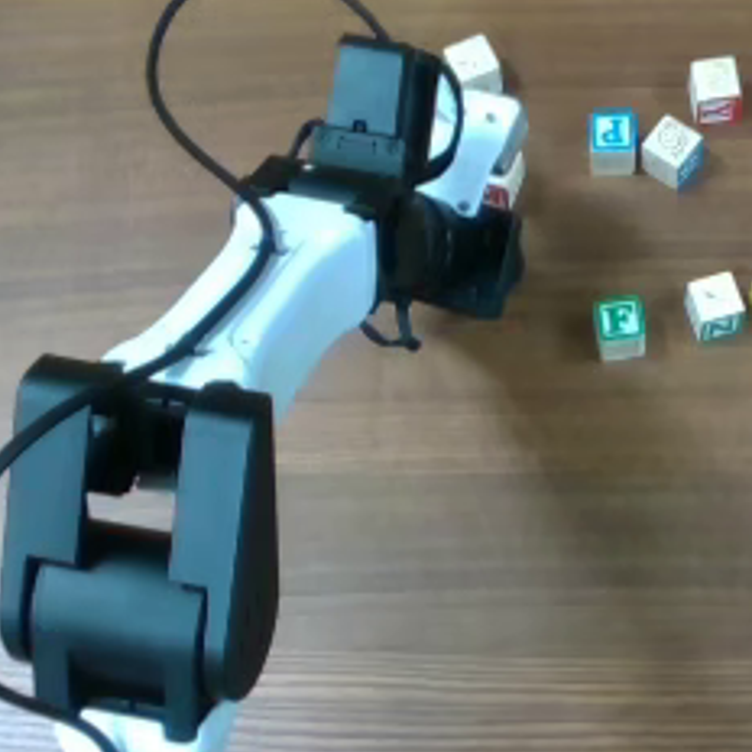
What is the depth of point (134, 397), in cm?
56.6
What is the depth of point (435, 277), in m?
0.857
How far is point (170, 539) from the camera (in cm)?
57.9
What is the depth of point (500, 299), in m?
0.885
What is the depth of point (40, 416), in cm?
54.6
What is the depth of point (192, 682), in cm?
56.3
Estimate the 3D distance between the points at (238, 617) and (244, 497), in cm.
4.8
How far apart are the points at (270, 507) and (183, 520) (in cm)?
3.8
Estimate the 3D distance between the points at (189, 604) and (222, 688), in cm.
3.5
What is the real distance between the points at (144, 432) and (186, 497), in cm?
4.7
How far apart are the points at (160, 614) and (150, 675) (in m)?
0.027
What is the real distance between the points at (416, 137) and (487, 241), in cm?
10.1
